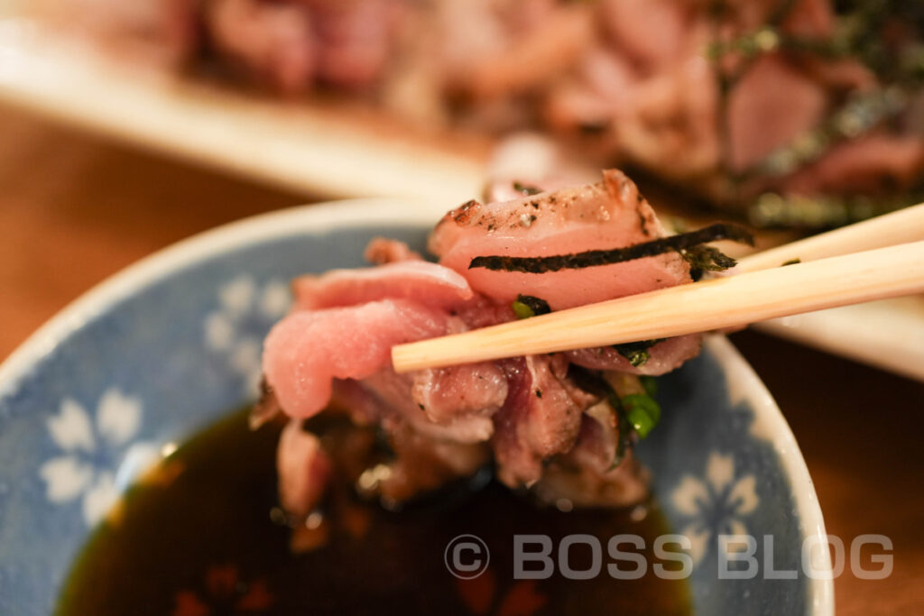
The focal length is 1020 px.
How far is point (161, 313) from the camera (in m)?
0.185
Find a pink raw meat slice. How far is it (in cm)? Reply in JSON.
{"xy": [339, 347], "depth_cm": 15.3}
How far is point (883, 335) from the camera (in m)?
0.180
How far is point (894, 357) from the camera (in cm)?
17.9
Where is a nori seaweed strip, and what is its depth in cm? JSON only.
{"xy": [615, 253], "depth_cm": 13.6}
